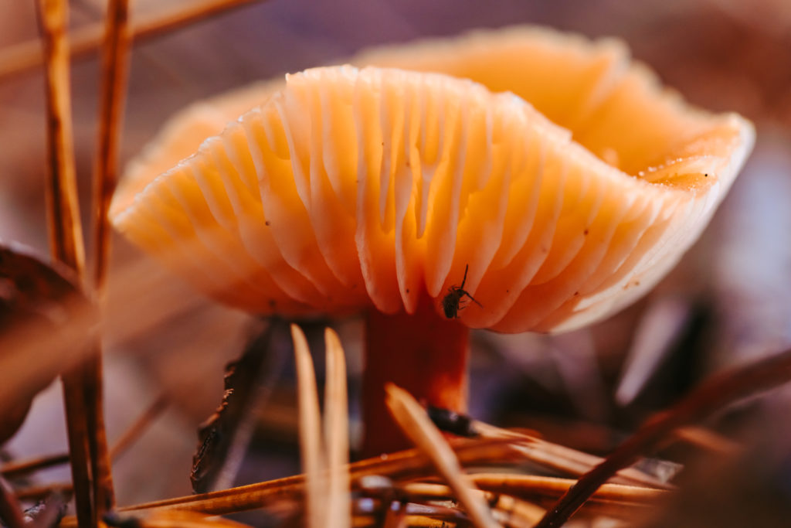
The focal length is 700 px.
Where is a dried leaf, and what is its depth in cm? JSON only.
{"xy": [232, 413], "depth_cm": 4.6}
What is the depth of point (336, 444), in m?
0.03
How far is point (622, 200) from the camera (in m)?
0.03
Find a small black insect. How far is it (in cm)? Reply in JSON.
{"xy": [456, 298], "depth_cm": 3.6}
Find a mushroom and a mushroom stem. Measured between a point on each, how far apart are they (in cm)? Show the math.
Mushroom: pixel (438, 199), depth ~ 3.4 cm
Mushroom stem: pixel (411, 368), depth ~ 4.1 cm
Difference in the image plane ~ 0.9 cm
Depth difference = 4.1 - 3.4 = 0.7 cm
Straight-line distance = sqrt(difference in the image plane**2 + depth difference**2) = sqrt(0.9**2 + 0.7**2) = 1.1 cm
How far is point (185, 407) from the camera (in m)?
0.06
